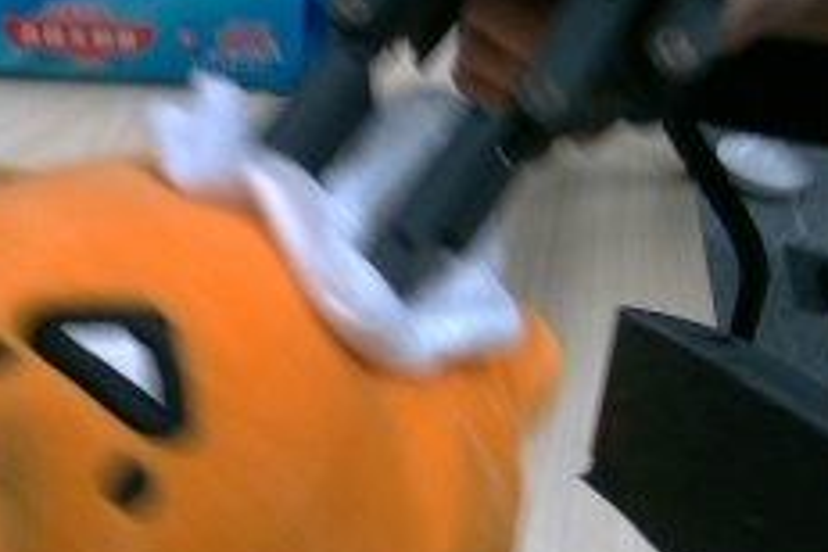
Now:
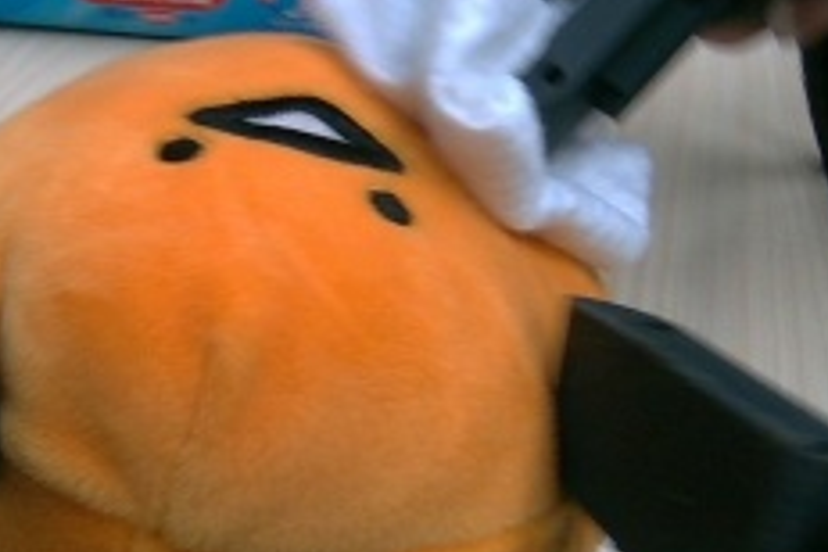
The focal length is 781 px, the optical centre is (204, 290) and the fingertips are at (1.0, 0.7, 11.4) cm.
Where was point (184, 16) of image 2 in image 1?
[112, 60]
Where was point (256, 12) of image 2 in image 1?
[178, 55]
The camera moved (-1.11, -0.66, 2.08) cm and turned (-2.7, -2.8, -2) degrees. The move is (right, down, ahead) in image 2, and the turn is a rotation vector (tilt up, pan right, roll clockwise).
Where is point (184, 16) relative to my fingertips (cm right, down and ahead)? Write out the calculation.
Match in image 1: (112, 60)
Lens distortion: small
Without the rotation = (112, 60) rotated by (2.7, 2.8, 2) degrees = (158, 18)
Shift in x = 158 - 184 = -26 px
Pixels from centre = 158 - 204 = -46 px
Depth = (focal length * move right - pixels from centre * move ahead) / shift = (781 * (-1.11) - (-46) * 2.08) / (-26) = (-866.91 - (-95.68)) / (-26) = -771.23 / (-26) = 29.7 cm
Right of the camera = (x - centre x) * depth / focal length = (184 - 204) * 29.7 / 781 = -0.8 cm
Down from the camera = (y - centre y) * depth / focal length = (16 - 290) * 29.7 / 781 = -10.4 cm
Offset = (right, down, depth) - fingertips = (-0.8, -10.4, 29.7) - (1.0, 0.7, 11.4) = (-1.8, -11.1, 18.3) cm
Is that point where the fingertips would close? no
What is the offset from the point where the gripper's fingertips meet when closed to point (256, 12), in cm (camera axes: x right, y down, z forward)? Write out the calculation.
Match in image 1: (178, 55)
Lens distortion: small
Without the rotation = (178, 55) rotated by (2.7, 2.8, 2) degrees = (225, 14)
Shift in x = 225 - 256 = -31 px
Pixels from centre = 225 - 204 = 21 px
Depth = (focal length * move right - pixels from centre * move ahead) / shift = (781 * (-1.11) - 21 * 2.08) / (-31) = (-866.91 - 43.68) / (-31) = -910.59 / (-31) = 29.4 cm
Right of the camera = (x - centre x) * depth / focal length = (256 - 204) * 29.4 / 781 = 2.0 cm
Down from the camera = (y - centre y) * depth / focal length = (12 - 290) * 29.4 / 781 = -10.5 cm
Offset = (right, down, depth) - fingertips = (2.0, -10.5, 29.4) - (1.0, 0.7, 11.4) = (1.0, -11.2, 18.0) cm
Is that point where the fingertips would close? no
